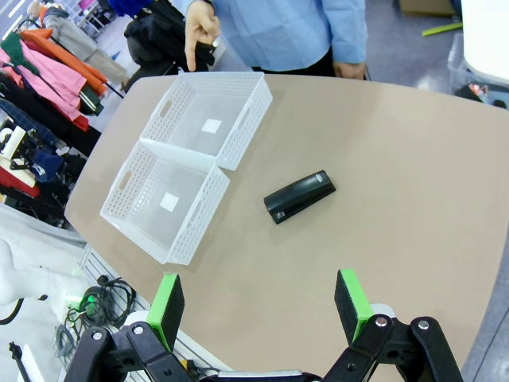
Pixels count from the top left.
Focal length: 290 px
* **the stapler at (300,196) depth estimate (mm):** 457
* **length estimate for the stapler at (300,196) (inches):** 4.3
